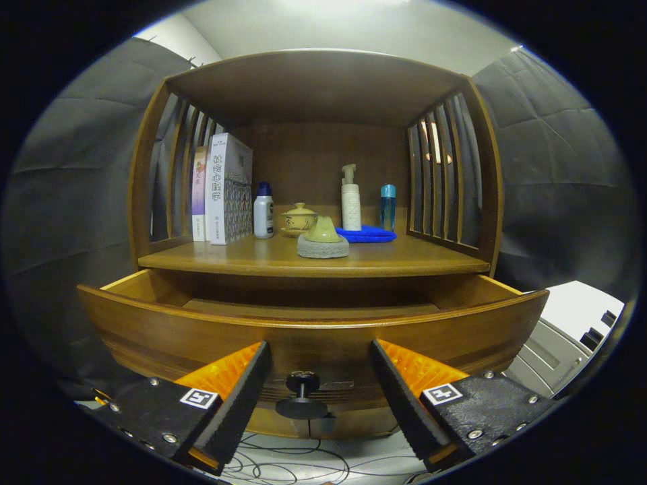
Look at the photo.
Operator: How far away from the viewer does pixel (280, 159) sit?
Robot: 56.7 cm
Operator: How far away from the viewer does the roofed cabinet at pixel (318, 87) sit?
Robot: 34.3 cm
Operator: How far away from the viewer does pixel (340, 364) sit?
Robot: 14.3 cm
